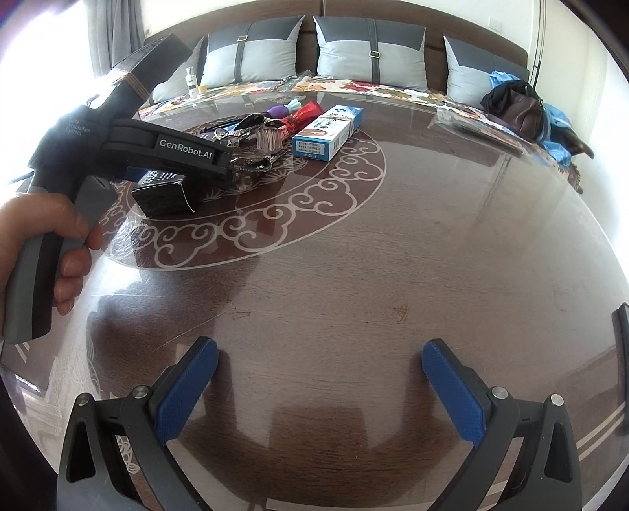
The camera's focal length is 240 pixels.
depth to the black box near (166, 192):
0.154 m
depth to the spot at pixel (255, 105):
0.380 m
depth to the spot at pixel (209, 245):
0.155 m
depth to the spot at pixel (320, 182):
0.199 m
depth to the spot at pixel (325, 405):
0.098 m
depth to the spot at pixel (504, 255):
0.153 m
